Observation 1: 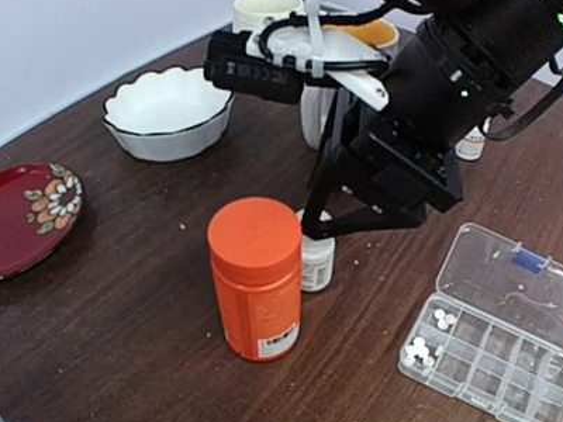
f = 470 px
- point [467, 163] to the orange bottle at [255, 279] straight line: 31.4 cm.
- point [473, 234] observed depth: 39.4 cm.
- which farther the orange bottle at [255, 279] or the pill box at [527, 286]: The pill box.
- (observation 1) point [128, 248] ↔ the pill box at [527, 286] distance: 33.6 cm.
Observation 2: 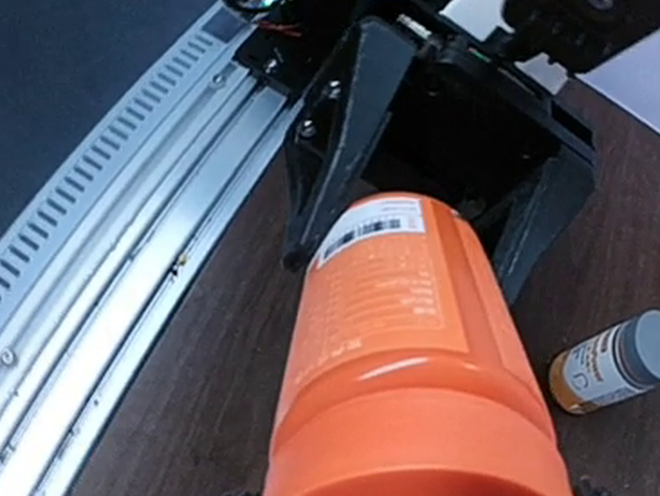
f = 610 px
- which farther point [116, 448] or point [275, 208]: Point [275, 208].
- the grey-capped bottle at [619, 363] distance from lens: 37.8 cm.
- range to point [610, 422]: 45.8 cm.
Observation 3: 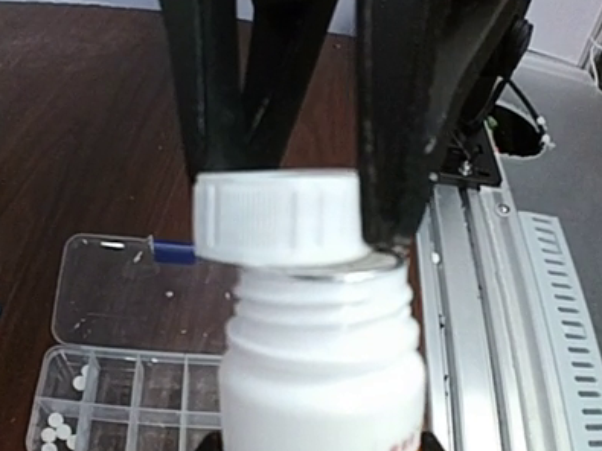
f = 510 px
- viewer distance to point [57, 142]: 38.3 cm.
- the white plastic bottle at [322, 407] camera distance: 6.4 cm.
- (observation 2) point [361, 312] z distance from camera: 10.9 cm.
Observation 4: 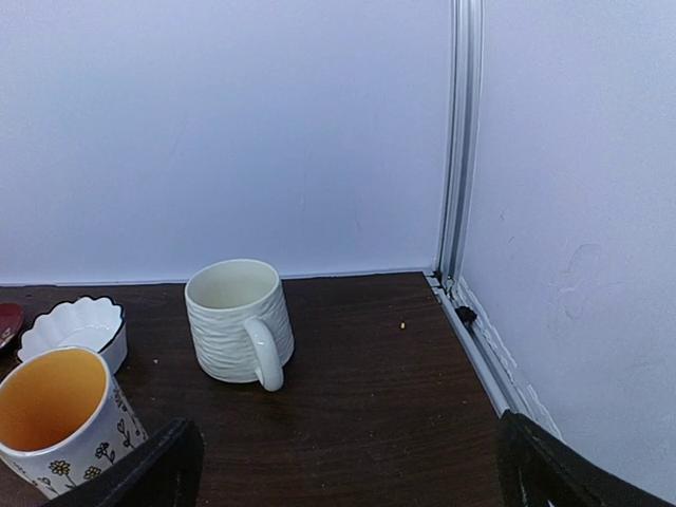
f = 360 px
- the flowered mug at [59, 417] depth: 17.0 cm.
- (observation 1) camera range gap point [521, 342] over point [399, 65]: 7.8 cm.
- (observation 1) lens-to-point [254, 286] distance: 25.1 cm.
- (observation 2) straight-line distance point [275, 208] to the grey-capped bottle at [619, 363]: 27.2 cm.
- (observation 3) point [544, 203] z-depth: 40.2 cm.
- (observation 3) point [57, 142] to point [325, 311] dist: 38.4 cm.
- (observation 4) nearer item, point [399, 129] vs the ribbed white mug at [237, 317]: The ribbed white mug at [237, 317].
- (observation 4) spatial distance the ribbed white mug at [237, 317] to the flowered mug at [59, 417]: 16.4 cm.
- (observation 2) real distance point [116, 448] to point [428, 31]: 30.2 cm.
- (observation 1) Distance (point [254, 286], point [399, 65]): 13.8 cm.
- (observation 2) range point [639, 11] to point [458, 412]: 12.1 cm.
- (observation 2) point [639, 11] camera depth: 13.9 cm.
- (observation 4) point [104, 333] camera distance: 34.6 cm.
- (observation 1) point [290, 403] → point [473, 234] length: 21.8 cm.
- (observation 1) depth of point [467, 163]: 46.6 cm.
